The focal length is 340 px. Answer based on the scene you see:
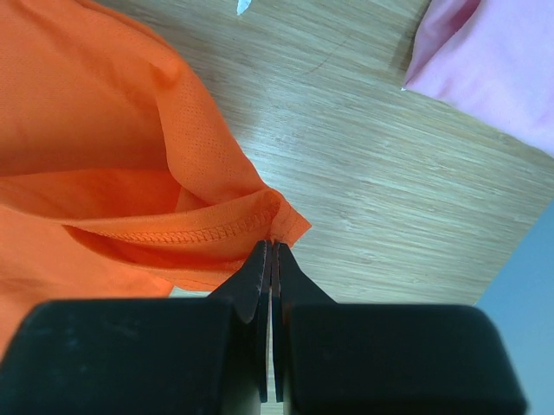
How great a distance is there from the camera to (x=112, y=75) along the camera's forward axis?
0.187 m

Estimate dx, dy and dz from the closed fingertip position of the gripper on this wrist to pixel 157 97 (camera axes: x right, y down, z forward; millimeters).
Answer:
(-55, -71, 13)

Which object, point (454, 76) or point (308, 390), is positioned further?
point (454, 76)

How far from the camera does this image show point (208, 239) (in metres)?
0.149

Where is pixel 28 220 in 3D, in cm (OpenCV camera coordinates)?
(-16.6, 0.9, 22.3)

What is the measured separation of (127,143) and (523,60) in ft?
0.787

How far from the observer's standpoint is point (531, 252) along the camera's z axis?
316 millimetres

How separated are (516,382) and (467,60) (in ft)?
0.669

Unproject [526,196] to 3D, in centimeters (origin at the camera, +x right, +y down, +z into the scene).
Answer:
(21.7, -0.9, 29.3)

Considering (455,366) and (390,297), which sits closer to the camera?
(455,366)

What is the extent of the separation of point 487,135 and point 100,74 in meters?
0.269

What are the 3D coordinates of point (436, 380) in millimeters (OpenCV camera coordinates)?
(14, 16, 30)

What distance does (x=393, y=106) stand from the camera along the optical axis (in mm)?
234

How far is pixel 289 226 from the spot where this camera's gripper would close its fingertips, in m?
0.012

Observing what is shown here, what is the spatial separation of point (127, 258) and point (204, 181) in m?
0.061

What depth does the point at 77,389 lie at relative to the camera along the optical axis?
0.030 m

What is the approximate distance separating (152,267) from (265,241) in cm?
6.3

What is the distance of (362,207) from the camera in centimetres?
27.0

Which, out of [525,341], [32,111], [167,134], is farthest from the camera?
[525,341]

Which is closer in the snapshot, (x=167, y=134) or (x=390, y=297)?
(x=167, y=134)

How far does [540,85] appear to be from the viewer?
0.203 meters

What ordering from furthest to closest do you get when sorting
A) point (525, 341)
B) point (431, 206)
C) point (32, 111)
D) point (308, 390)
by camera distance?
point (525, 341) > point (431, 206) > point (32, 111) > point (308, 390)

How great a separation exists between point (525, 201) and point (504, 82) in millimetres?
146

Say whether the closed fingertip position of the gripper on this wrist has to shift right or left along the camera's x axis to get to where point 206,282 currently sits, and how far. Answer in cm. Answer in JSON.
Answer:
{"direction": "left", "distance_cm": 3.2}

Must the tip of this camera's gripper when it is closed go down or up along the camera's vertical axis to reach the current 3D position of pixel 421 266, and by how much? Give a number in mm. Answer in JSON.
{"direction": "down", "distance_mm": 37}

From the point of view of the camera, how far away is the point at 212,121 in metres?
0.155

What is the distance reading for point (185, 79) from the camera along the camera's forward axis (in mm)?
157
